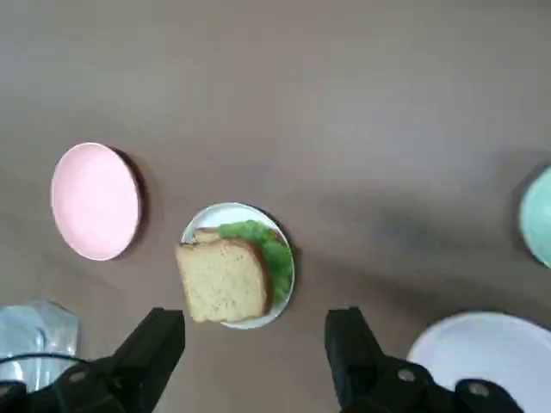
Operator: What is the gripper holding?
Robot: Nothing; it's open and empty.
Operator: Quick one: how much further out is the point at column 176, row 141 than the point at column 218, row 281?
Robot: about 81 millimetres
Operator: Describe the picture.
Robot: A black gripper is open above a brownish surface with a sandwich of bread and lettuce on a white plate, surrounded by pink, white and teal dishes and a clear object at the lower left.
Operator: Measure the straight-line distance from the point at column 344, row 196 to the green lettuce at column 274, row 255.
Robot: about 119 millimetres
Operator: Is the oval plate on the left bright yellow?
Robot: No, the plate on the left is pink.
